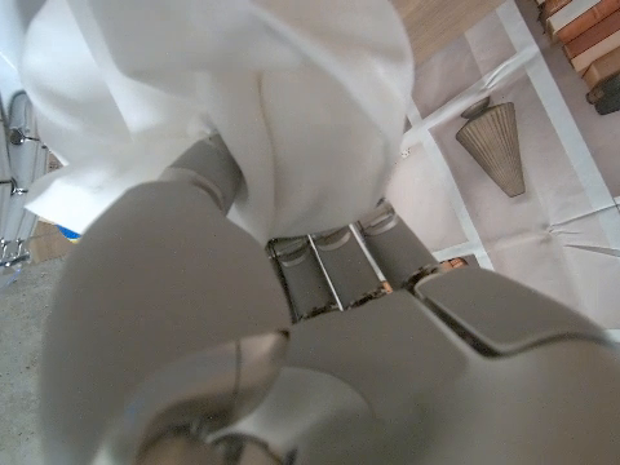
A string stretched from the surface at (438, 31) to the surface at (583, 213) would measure 0.29 m.
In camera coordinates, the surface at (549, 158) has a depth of 0.42 m.
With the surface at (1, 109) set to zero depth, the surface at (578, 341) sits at -0.11 m.
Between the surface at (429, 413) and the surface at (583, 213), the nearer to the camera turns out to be the surface at (429, 413).
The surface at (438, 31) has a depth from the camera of 0.40 m.
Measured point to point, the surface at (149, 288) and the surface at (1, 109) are 0.22 m apart.
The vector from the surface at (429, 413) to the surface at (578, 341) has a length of 0.03 m.
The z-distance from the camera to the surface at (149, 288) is 0.05 m.
